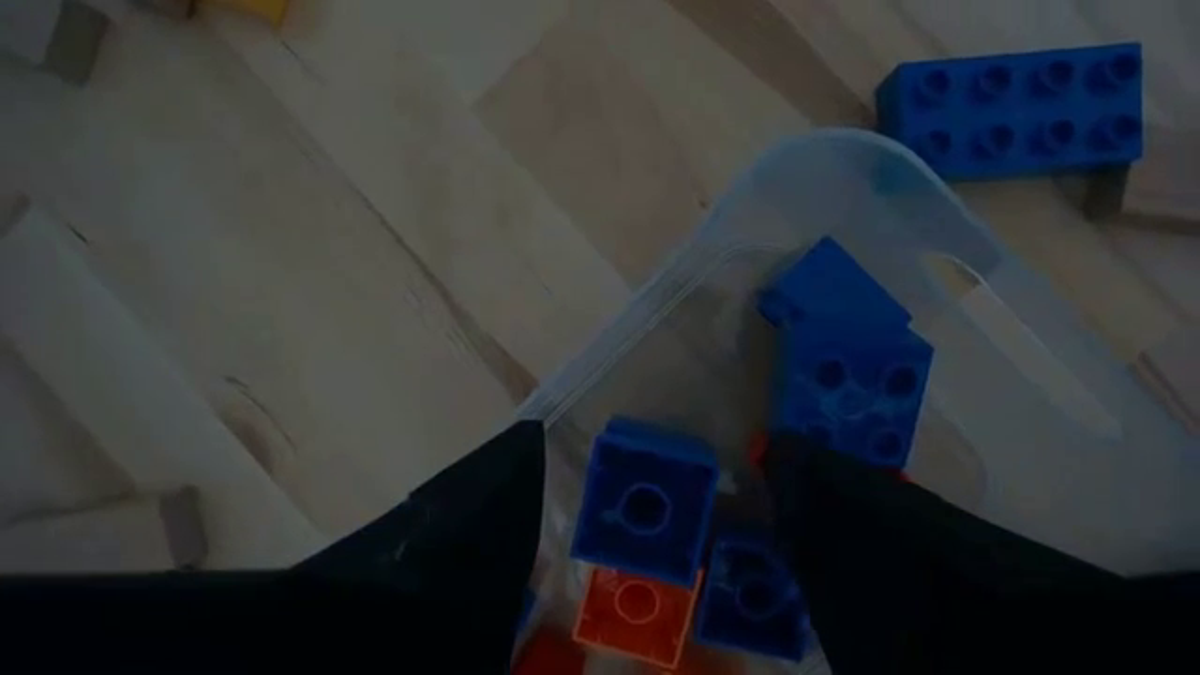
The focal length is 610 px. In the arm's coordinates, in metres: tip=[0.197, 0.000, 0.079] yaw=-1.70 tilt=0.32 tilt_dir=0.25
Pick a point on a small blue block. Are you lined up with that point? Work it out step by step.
Small blue block: pixel (651, 467)
Where the gripper would land: (671, 380)
Offset right in the image ≈ -0.004 m
Offset up in the image ≈ -0.016 m
Image right, in the arm's axes = (cos(yaw), sin(yaw)) = (cos(-1.70), sin(-1.70)) = (-0.129, -0.992)
Image up, in the arm's axes = (-sin(yaw), cos(yaw)) = (0.992, -0.129)
Move = offset right · image right + offset up · image up = -0.004 · (-0.129, -0.992) + (-0.016) · (0.992, -0.129) = (-0.015, 0.006) m
Target = tip + move = (0.197, 0.000) + (-0.015, 0.006) = (0.182, 0.006) m
Distance to move = √((-0.015)² + 0.006²) = 0.016 m
Lined up (within 0.02 m)? 0.016 < 0.02, so yes
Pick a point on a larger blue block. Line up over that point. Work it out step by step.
Larger blue block: pixel (1005, 115)
Where the gripper would land: (671, 380)
Offset right in the image ≈ 0.093 m
Offset up in the image ≈ 0.079 m
Image right, in the arm's axes = (cos(yaw), sin(yaw)) = (cos(-1.70), sin(-1.70)) = (-0.129, -0.992)
Image up, in the arm's axes = (-sin(yaw), cos(yaw)) = (0.992, -0.129)
Move = offset right · image right + offset up · image up = 0.093 · (-0.129, -0.992) + 0.079 · (0.992, -0.129) = (0.066, -0.102) m
Target = tip + move = (0.197, 0.000) + (0.066, -0.102) = (0.263, -0.102) m
Distance to move = √(0.066² + (-0.102)²) = 0.121 m
Lined up before moving (within 0.02 m)? 0.121 ≥ 0.02, so no
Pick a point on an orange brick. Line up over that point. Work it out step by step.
Orange brick: pixel (634, 610)
Where the gripper would land: (671, 380)
Offset right in the image ≈ -0.010 m
Offset up in the image ≈ -0.064 m
Image right, in the arm's axes = (cos(yaw), sin(yaw)) = (cos(-1.70), sin(-1.70)) = (-0.129, -0.992)
Image up, in the arm's axes = (-sin(yaw), cos(yaw)) = (0.992, -0.129)
Move = offset right · image right + offset up · image up = -0.010 · (-0.129, -0.992) + (-0.064) · (0.992, -0.129) = (-0.062, 0.018) m
Target = tip + move = (0.197, 0.000) + (-0.062, 0.018) = (0.135, 0.018) m
Distance to move = √((-0.062)² + 0.018²) = 0.065 m
Lined up before moving (within 0.02 m)? 0.065 ≥ 0.02, so no
